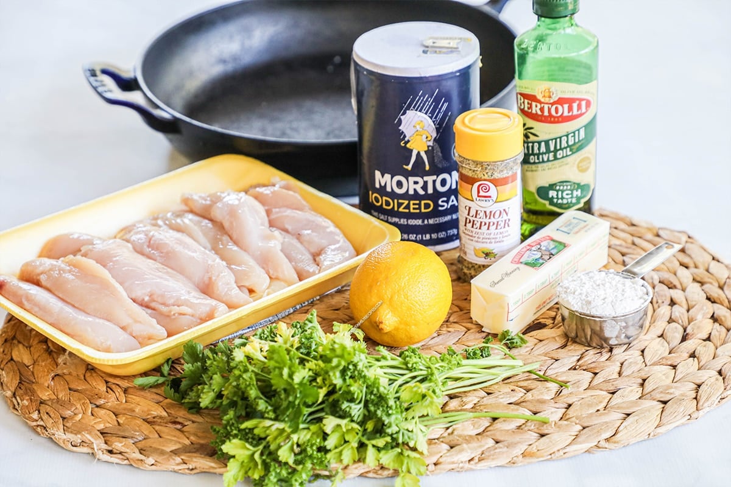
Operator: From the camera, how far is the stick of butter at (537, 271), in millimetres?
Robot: 785 millimetres
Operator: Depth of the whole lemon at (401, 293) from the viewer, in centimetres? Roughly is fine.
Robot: 75 centimetres
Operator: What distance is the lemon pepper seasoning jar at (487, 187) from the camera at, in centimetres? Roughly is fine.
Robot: 79 centimetres
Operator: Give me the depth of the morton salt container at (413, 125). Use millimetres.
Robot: 820 millimetres
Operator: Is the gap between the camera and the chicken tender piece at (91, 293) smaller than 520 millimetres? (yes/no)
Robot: no
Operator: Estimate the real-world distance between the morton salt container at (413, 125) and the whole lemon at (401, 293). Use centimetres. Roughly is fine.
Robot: 12 centimetres
